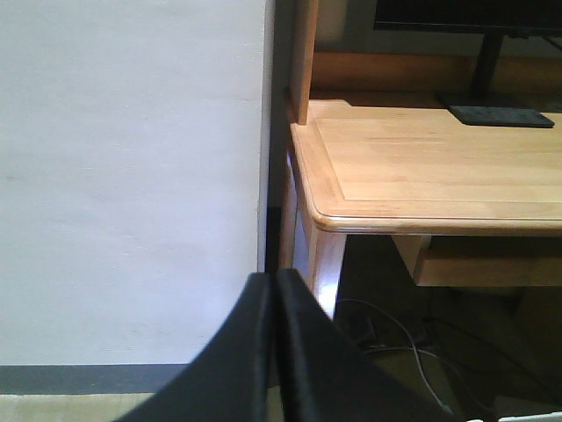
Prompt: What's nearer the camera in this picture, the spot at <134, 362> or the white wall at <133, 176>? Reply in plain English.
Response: Of the spot at <134, 362> and the white wall at <133, 176>, the camera is closer to the white wall at <133, 176>.

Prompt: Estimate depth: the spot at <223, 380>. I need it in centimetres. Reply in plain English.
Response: As far as I can tell, the spot at <223, 380> is 6.9 centimetres from the camera.

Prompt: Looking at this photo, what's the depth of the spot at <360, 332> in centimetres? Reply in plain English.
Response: The spot at <360, 332> is at a depth of 132.0 centimetres.

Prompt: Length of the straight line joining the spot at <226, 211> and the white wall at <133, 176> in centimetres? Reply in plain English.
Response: The spot at <226, 211> and the white wall at <133, 176> are 18.4 centimetres apart.

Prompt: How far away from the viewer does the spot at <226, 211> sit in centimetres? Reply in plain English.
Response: As far as I can tell, the spot at <226, 211> is 84.3 centimetres from the camera.

